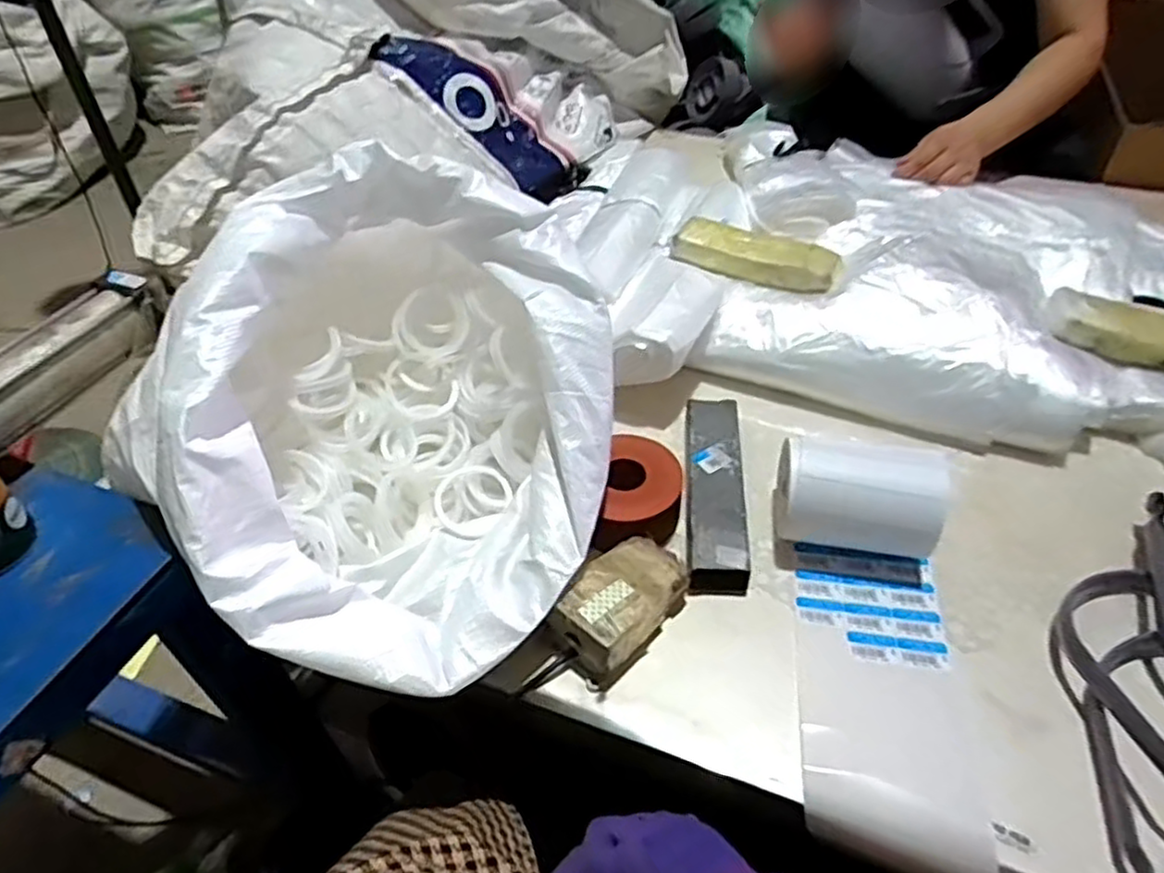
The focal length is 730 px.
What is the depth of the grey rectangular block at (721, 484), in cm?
64.6
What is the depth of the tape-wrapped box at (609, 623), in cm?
55.9
